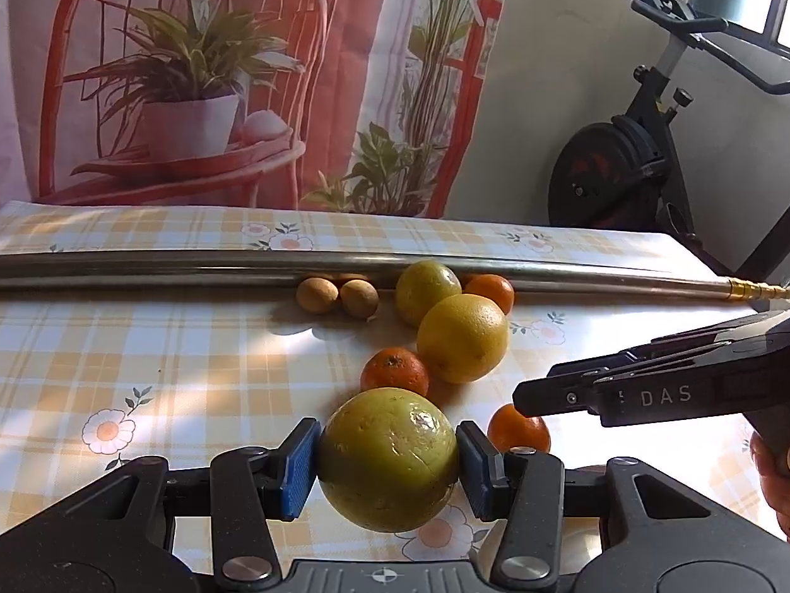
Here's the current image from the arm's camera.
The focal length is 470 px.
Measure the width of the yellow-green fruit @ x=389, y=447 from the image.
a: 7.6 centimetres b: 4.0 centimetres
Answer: b
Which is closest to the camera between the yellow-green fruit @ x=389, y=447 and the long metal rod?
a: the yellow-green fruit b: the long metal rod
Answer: a
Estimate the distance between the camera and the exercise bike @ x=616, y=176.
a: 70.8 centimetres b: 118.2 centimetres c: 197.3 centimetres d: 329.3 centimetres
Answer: b
